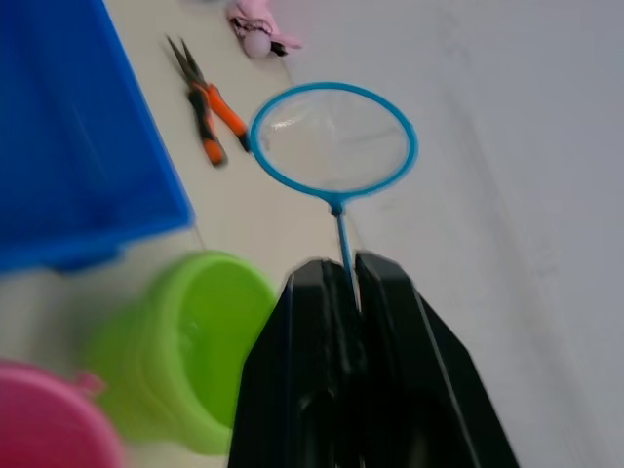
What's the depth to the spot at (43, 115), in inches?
10.1 inches

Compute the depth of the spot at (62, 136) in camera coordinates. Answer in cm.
26.0 centimetres

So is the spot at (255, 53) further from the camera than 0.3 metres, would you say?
yes

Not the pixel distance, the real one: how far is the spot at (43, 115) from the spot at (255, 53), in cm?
39.8 centimetres

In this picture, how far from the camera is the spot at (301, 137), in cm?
17.5 centimetres

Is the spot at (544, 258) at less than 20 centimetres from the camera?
no

